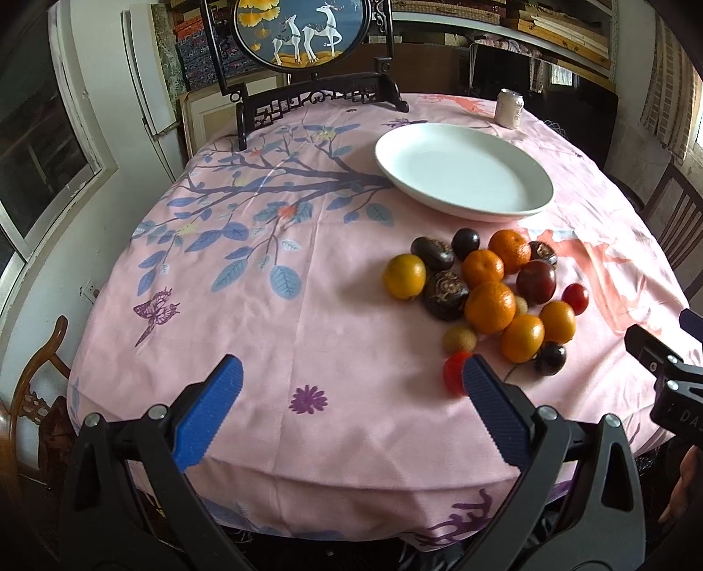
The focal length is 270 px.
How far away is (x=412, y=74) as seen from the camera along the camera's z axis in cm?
94.6

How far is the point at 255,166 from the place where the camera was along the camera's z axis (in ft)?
1.330

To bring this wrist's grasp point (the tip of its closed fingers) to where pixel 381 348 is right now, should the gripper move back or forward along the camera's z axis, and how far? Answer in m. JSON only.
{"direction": "forward", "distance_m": 0.068}

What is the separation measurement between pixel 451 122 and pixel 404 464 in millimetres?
588

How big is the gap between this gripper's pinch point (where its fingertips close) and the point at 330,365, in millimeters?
70

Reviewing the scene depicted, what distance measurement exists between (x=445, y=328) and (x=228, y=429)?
182 millimetres

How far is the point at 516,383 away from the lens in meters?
0.167

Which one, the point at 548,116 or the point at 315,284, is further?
the point at 548,116

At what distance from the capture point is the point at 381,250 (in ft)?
0.855

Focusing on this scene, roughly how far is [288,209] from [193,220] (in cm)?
14.7

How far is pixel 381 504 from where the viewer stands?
0.117m

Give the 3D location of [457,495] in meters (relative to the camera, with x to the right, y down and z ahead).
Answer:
(0.063, 0.129, 0.113)

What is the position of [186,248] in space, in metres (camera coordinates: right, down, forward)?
(-0.206, -0.037, 0.291)

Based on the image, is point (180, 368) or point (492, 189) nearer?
point (180, 368)

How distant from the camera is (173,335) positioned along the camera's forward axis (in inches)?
8.38

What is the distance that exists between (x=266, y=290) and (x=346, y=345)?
0.092m

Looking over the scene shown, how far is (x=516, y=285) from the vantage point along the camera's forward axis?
8.17 inches

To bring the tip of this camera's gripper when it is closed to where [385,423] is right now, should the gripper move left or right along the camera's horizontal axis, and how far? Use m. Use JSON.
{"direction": "right", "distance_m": 0.023}

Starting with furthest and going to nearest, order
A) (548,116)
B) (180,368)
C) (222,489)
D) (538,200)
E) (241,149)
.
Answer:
1. (548,116)
2. (241,149)
3. (538,200)
4. (180,368)
5. (222,489)

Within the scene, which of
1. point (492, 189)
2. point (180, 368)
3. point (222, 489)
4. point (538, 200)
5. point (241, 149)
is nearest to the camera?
point (222, 489)

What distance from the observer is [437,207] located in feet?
0.865

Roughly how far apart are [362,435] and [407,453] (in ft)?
0.103

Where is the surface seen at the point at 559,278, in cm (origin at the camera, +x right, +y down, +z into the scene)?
(21.8, 0.0, 22.1)

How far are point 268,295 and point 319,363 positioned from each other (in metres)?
0.081

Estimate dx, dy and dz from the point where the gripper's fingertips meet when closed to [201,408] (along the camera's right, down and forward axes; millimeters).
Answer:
(-49, 8, -58)

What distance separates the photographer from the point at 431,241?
0.222 m

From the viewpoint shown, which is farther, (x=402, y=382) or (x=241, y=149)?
(x=241, y=149)
